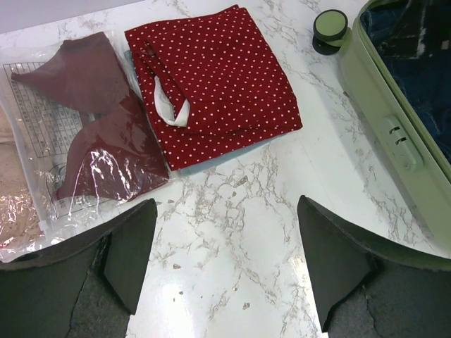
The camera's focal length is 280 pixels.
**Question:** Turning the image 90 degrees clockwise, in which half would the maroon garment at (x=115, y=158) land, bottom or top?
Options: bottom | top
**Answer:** top

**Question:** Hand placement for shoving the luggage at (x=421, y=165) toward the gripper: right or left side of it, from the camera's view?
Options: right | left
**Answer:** right

